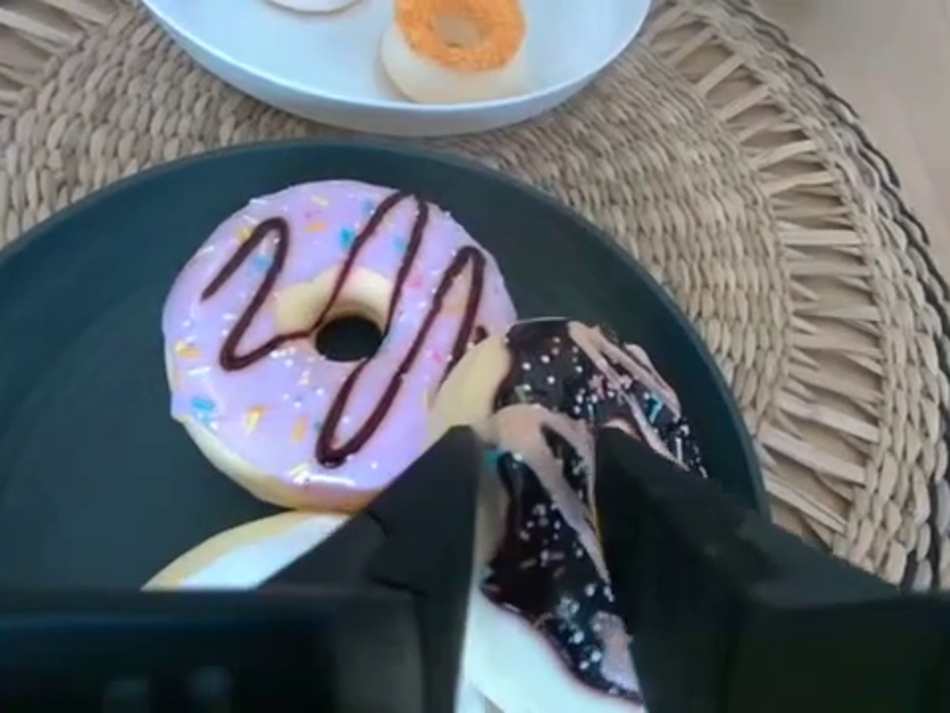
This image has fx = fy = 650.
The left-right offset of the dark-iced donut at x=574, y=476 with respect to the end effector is 0.4 centimeters to the right.
